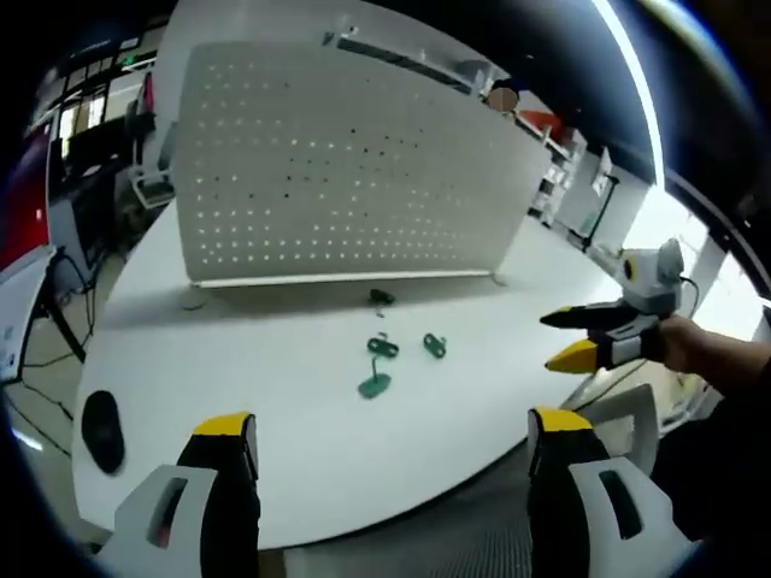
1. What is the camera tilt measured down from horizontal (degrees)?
35 degrees
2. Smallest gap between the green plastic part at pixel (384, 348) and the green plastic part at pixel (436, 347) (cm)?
5.2 cm
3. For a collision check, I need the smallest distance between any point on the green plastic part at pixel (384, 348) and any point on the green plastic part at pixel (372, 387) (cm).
3.4 cm
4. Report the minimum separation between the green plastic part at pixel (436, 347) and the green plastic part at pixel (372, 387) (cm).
8.7 cm
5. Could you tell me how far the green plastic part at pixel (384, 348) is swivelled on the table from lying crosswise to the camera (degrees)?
11 degrees
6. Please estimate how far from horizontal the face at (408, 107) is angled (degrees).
90 degrees
